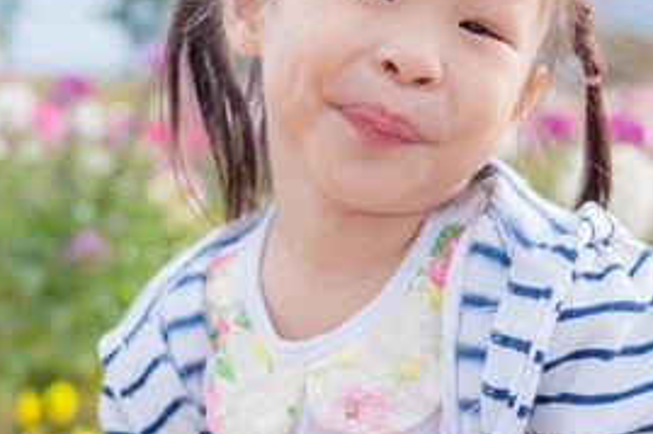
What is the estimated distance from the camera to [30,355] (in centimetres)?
299

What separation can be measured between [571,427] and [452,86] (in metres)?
0.29

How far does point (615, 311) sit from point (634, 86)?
12.7 feet

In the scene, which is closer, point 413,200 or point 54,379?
point 413,200

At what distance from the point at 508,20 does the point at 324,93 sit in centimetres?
17

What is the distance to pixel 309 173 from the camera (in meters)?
1.26

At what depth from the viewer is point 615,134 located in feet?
7.09

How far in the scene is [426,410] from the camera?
1230 millimetres

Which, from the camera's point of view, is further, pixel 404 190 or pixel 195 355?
pixel 195 355

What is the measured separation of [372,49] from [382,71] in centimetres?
2

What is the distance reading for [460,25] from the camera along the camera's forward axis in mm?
1182

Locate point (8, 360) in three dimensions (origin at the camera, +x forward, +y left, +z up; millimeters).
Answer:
(2992, 667, -300)

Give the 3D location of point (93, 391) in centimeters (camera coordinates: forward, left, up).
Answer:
(303, 49, -37)

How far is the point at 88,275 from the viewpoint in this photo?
310 centimetres

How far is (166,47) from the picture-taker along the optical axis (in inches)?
60.1

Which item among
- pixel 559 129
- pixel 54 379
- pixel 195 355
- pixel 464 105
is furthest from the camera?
pixel 54 379

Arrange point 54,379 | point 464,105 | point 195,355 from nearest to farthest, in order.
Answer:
1. point 464,105
2. point 195,355
3. point 54,379

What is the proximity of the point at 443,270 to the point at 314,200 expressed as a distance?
0.13 m

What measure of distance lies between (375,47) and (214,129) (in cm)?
43

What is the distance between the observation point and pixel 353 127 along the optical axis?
3.86 feet

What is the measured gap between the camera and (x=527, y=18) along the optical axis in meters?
1.21

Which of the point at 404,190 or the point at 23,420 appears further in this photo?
the point at 23,420

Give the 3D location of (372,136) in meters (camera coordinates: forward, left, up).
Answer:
(1.18, -0.04, 0.07)
